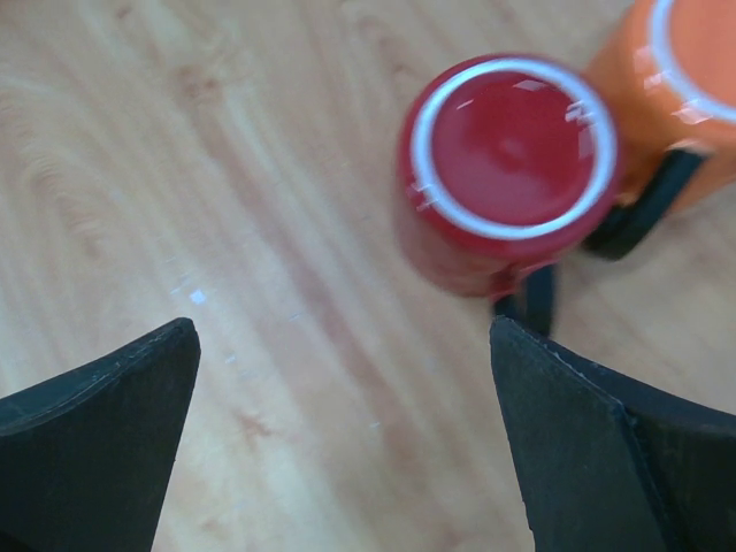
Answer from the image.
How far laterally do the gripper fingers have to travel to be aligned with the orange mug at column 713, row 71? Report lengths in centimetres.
13.8 to the right

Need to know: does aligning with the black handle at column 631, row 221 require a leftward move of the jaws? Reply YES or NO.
NO

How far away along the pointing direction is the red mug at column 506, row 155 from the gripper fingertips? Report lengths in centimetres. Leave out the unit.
6.5

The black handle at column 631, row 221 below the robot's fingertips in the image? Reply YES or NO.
NO

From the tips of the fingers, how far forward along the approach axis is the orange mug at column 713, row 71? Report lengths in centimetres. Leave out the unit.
8.7

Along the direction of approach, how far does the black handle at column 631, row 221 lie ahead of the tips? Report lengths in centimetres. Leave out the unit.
6.4

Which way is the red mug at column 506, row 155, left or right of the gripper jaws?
right

